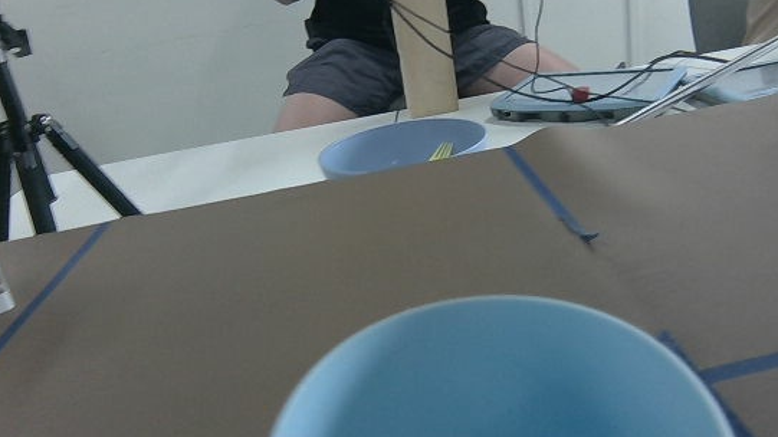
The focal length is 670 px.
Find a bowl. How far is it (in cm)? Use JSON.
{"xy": [400, 144], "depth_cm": 83.2}
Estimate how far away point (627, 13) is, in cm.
259.5
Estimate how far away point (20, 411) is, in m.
0.362
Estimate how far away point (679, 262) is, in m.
0.415
